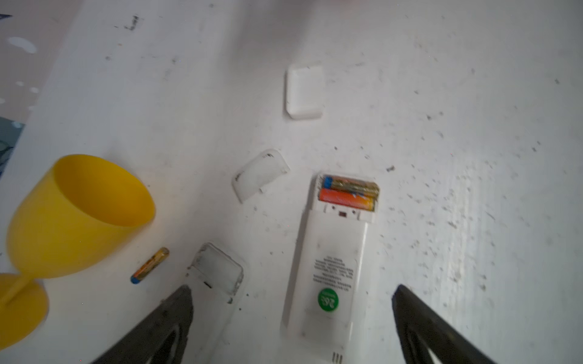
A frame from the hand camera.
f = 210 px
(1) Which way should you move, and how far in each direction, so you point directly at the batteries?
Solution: 4.9 centimetres to the right and 0.2 centimetres up, roughly.
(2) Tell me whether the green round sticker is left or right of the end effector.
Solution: Going by the photo, right.
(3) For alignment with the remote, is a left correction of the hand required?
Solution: no
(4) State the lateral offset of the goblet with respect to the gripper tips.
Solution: 15.6 centimetres to the left, roughly.
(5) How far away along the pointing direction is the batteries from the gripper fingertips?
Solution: Approx. 8.2 centimetres.
